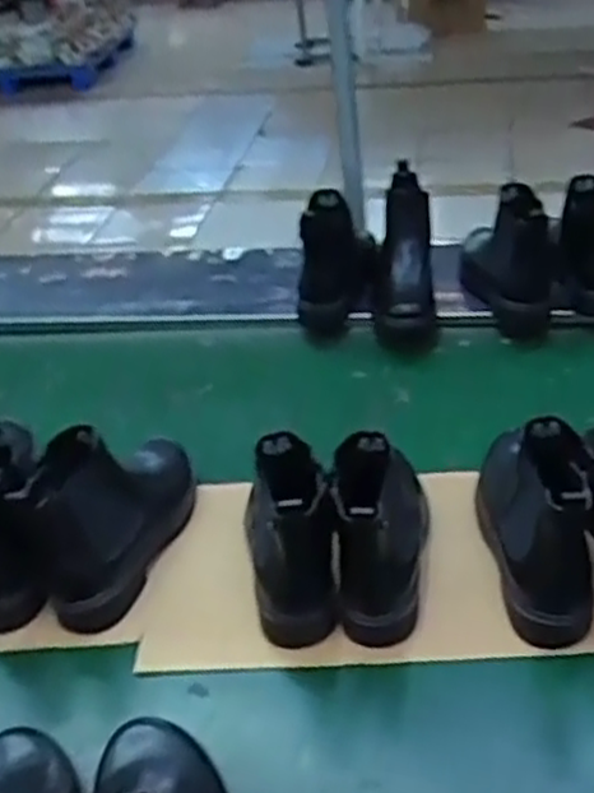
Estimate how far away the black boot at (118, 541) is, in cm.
90.7
